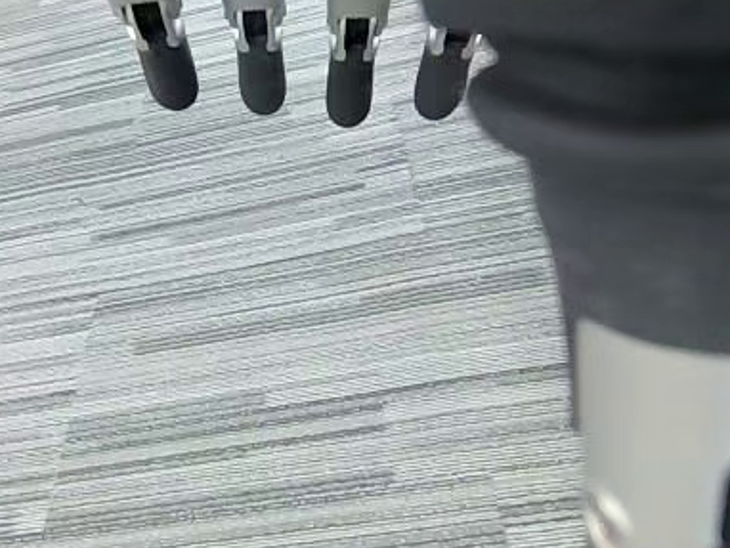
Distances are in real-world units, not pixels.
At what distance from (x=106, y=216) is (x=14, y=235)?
14.0cm

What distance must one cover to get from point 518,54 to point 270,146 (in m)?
0.820

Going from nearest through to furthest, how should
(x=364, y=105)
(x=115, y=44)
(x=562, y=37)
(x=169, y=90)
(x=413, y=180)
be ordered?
(x=562, y=37), (x=169, y=90), (x=364, y=105), (x=413, y=180), (x=115, y=44)

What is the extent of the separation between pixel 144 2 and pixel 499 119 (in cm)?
9.1

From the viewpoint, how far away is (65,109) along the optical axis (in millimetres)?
959

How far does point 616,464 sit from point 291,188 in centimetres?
74.6

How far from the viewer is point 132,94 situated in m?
0.966

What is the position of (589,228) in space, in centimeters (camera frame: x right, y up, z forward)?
(2.3, 0.5, 6.5)

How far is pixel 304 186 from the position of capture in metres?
0.794

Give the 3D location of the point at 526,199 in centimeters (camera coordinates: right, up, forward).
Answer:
(18.5, 8.8, 72.7)

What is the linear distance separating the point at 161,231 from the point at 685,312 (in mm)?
775

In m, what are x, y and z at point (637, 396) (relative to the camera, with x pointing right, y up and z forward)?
(0.029, -0.013, 0.071)

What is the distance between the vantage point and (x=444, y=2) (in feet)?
0.225

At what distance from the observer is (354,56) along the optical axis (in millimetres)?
166

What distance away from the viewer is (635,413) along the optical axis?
2.82 inches

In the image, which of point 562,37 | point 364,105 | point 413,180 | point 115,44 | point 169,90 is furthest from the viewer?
point 115,44

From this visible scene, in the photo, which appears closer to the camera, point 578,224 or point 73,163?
point 578,224

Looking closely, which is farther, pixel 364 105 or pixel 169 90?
pixel 364 105

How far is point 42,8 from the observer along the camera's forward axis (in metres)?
1.207

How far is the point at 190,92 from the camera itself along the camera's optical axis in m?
0.158

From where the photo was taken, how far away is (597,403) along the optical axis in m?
0.076

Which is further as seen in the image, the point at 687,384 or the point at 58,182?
the point at 58,182
